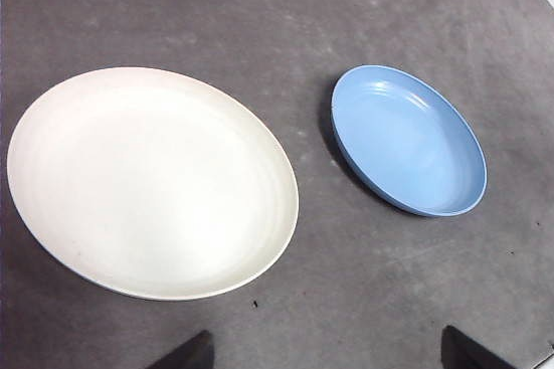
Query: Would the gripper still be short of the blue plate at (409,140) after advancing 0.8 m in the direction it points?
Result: no
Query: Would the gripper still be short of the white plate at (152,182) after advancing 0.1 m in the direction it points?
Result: yes
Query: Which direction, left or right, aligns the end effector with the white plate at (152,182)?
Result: left
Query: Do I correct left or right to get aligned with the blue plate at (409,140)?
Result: right
